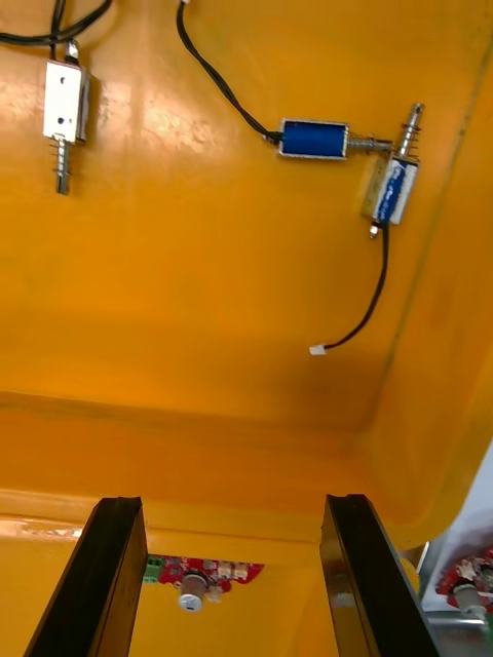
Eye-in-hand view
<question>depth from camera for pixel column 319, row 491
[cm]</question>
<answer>20.1 cm.</answer>
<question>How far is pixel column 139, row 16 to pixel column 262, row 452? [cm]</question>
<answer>21.6 cm.</answer>
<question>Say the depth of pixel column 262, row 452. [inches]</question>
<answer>8.7 in.</answer>
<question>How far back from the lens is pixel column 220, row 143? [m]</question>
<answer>0.188 m.</answer>
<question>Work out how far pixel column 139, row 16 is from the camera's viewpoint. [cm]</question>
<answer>17.0 cm.</answer>
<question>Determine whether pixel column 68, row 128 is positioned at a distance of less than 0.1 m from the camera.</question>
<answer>No.</answer>
